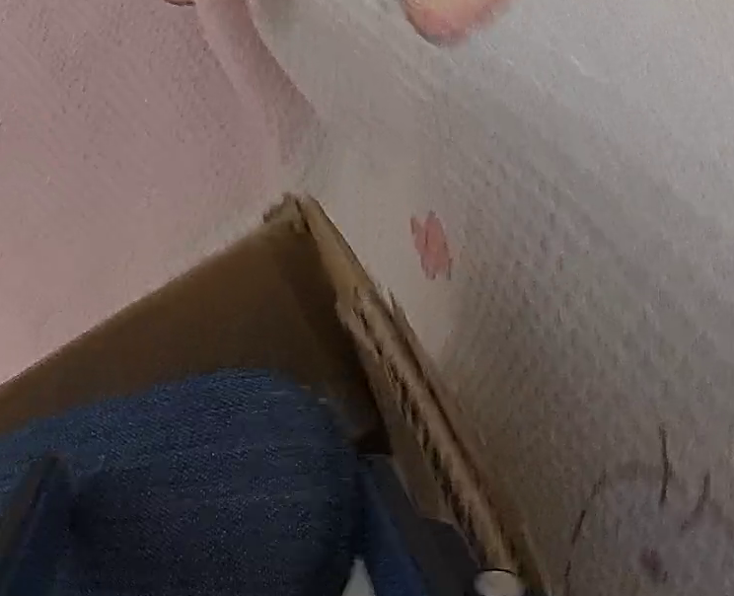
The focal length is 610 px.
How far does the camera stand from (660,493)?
14.9 cm

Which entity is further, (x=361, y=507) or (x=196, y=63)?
(x=196, y=63)

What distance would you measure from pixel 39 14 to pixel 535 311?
1.176 feet

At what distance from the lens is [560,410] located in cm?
19.5

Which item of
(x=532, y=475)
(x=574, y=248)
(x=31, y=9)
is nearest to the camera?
(x=574, y=248)

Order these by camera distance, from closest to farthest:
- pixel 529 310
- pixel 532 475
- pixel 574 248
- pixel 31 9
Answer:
pixel 574 248
pixel 529 310
pixel 532 475
pixel 31 9

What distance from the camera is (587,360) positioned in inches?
6.67

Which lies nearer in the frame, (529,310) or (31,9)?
(529,310)

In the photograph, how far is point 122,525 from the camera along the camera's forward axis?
0.12 m

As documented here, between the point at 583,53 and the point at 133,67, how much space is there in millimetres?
335

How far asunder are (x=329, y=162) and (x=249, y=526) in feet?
0.95

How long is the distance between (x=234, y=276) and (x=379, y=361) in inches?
2.48

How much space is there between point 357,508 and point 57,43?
37.9 cm

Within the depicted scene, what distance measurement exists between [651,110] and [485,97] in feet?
0.18

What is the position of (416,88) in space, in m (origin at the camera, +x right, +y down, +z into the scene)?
(0.020, -0.071, 0.200)

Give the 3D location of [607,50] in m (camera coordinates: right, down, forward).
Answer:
(0.063, -0.059, 0.134)

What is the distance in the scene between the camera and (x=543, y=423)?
208 millimetres

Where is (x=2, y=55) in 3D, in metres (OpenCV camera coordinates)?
(-0.239, -0.171, 0.336)

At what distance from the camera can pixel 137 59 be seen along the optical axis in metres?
0.38

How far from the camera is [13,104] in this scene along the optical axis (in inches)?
14.09

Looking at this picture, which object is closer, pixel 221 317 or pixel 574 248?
pixel 574 248

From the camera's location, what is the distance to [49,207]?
0.41 meters

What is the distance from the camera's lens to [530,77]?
0.15 metres
